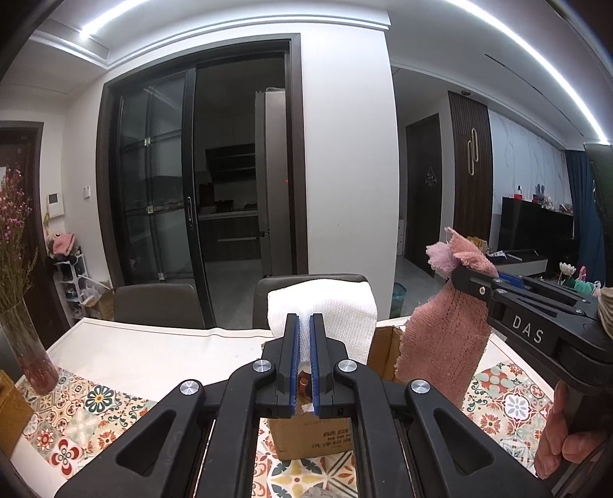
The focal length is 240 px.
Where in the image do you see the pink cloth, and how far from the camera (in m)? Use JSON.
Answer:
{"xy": [441, 345], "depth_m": 0.180}

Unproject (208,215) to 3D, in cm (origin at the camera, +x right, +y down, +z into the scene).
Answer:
(-139.9, -66.8, 324.1)

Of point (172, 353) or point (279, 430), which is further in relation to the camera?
point (172, 353)

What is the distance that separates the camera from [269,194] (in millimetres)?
1552

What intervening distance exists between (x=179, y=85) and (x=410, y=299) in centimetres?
282.4

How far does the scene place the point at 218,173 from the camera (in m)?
3.347

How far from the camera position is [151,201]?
1397 millimetres

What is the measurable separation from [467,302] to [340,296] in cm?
11.1

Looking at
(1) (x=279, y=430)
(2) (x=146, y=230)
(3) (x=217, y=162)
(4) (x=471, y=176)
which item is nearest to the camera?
(1) (x=279, y=430)

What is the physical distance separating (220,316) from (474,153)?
3.161 m

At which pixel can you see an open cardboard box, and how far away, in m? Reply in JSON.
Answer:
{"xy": [310, 437], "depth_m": 0.248}

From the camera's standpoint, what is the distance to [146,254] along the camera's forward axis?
152.1 centimetres

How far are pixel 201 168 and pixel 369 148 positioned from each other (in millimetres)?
2824

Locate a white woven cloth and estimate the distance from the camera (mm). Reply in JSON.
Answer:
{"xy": [326, 307], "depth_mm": 142}

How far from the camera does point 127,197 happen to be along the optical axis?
4.489ft

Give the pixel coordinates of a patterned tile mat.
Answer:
(95, 406)

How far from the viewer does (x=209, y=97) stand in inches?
89.68

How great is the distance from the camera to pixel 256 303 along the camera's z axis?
72.1 centimetres

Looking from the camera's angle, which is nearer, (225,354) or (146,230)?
(225,354)

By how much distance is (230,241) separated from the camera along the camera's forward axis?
333.8 cm

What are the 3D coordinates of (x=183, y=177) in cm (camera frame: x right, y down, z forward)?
(-79.3, -54.7, 134.4)
